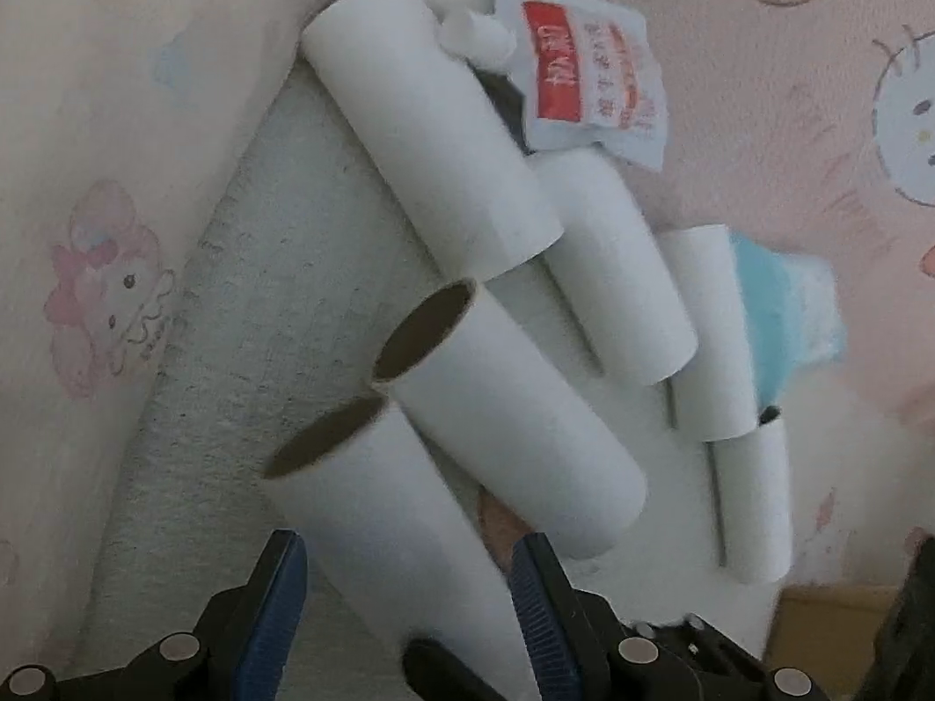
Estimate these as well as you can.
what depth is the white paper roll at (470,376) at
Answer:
Estimated at 14.6cm.
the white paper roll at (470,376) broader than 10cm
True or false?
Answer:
False
